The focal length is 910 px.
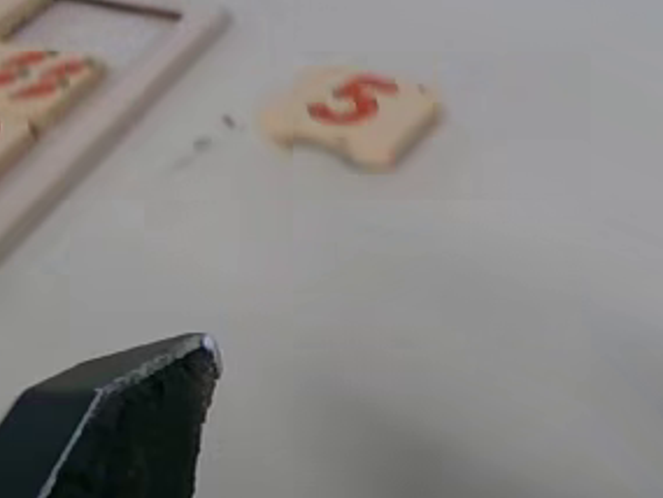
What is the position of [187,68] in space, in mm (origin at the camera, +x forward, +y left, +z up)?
(230, 35, 44)

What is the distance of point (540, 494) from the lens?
135 mm

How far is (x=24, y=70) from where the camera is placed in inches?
8.90

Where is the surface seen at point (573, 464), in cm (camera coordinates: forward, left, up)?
(13.8, -3.8, -3.4)

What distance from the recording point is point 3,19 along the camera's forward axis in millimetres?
246

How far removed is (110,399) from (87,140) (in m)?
0.14

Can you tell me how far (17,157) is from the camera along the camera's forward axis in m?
0.20

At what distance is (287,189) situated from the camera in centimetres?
19.4

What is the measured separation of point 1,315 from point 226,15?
0.11 m

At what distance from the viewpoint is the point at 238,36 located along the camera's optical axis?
0.791ft

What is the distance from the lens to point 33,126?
211 mm

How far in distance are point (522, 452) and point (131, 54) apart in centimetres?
14.7

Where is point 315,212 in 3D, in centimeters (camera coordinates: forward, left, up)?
(18.9, 0.4, 0.8)

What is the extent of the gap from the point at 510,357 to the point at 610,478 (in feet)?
0.10

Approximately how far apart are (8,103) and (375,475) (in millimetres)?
130

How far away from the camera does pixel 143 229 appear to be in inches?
7.37

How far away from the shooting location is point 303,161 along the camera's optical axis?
0.20 m
